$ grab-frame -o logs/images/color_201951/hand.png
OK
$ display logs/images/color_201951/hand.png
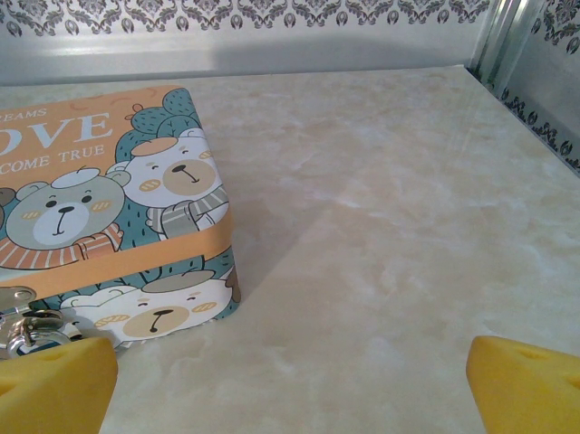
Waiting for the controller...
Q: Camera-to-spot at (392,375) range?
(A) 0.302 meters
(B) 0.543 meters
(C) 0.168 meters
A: C
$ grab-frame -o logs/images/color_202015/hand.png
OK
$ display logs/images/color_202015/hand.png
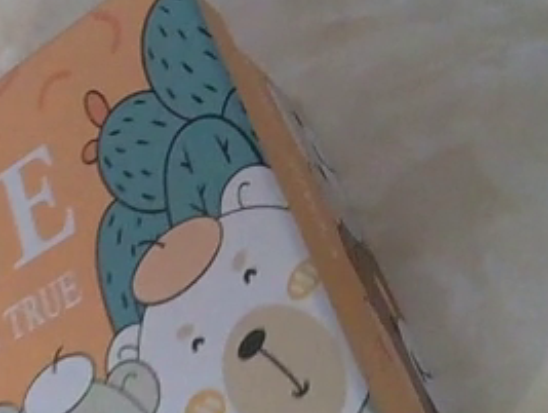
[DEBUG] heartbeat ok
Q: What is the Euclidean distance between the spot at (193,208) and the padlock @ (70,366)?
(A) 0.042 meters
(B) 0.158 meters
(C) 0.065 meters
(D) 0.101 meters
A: A
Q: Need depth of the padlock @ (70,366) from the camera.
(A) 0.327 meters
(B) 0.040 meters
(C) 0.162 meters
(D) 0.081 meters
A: C
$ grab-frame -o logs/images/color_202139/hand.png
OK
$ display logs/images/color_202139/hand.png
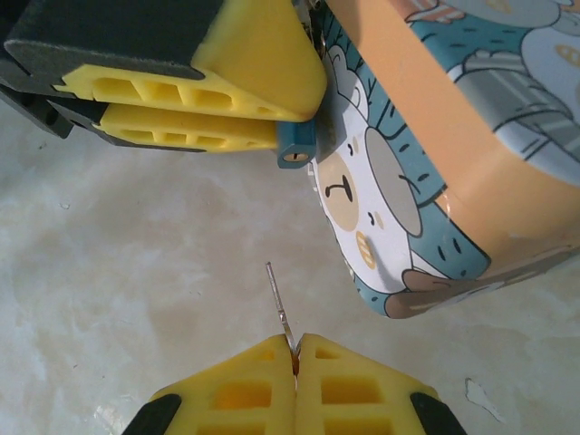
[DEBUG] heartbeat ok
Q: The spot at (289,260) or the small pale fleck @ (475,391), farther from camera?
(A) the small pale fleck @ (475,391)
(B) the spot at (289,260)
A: B
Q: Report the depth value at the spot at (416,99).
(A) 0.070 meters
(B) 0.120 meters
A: A
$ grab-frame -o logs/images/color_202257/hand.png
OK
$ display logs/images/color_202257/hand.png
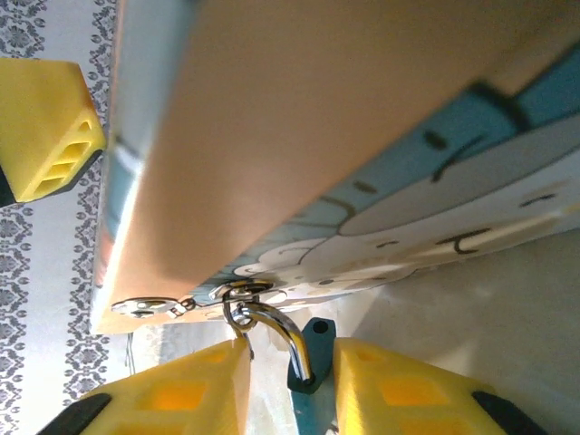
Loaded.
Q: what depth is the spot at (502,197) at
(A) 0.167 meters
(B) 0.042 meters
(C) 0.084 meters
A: B
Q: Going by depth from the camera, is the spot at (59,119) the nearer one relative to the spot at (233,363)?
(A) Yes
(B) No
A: B
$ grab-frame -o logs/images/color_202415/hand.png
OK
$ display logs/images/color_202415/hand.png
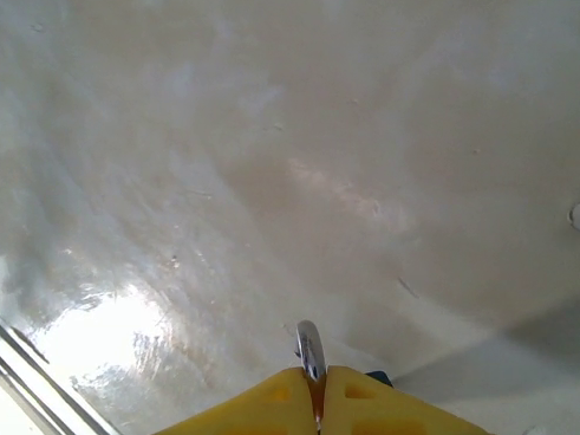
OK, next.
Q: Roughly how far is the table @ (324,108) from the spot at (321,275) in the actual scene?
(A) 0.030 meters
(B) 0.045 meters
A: B
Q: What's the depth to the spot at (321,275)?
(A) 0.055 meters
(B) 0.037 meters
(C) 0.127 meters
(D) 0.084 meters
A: C
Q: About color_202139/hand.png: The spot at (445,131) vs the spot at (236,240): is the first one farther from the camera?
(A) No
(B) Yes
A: A
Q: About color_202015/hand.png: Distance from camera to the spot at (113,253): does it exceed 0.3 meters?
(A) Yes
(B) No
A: B
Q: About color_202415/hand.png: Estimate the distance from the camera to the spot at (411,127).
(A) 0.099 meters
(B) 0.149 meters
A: A
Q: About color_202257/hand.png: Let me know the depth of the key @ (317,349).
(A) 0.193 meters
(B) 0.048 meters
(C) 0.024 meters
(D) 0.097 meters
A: D
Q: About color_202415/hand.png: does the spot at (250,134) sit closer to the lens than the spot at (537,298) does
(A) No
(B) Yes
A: A
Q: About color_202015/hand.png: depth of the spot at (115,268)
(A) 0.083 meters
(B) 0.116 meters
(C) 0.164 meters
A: C
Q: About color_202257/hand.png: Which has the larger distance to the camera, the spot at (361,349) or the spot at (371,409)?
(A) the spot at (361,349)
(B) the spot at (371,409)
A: A
